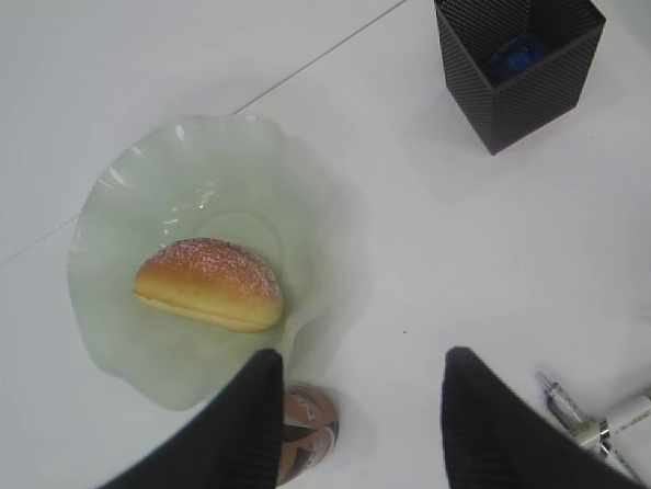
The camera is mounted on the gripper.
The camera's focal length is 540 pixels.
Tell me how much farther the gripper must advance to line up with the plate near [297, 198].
30.3 cm

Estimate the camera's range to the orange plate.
not in this picture

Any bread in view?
yes

